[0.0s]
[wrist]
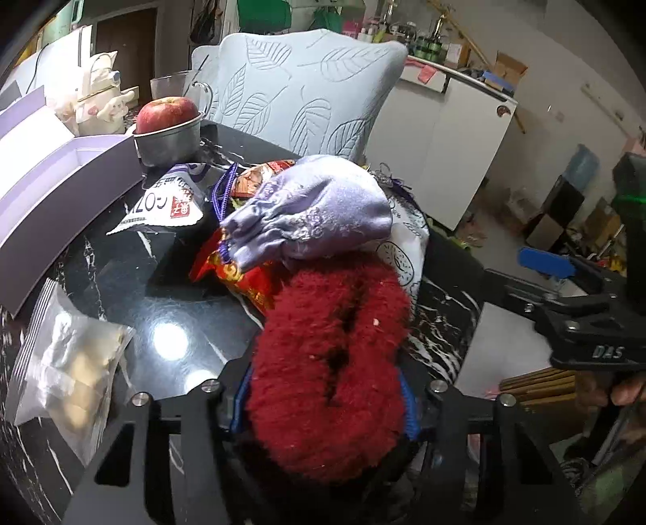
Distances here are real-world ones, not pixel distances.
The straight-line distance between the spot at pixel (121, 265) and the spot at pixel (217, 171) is 112 millimeters.
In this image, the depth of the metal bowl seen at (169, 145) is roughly 210 millimeters.
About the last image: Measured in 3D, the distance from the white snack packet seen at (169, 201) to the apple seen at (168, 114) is 158 millimeters.
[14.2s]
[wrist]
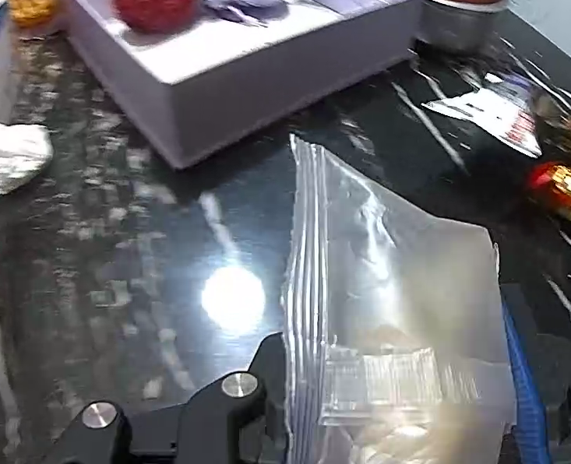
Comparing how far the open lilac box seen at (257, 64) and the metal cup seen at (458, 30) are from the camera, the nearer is the open lilac box.
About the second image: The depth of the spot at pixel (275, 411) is 80 millimeters.
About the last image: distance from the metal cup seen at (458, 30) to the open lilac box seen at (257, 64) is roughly 185 millimeters
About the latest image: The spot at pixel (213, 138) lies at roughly 286 millimeters from the camera.
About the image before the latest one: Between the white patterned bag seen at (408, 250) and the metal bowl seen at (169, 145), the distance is 263 millimeters.
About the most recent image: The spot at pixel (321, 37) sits 292 millimeters from the camera.
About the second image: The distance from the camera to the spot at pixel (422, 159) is 290 millimeters.
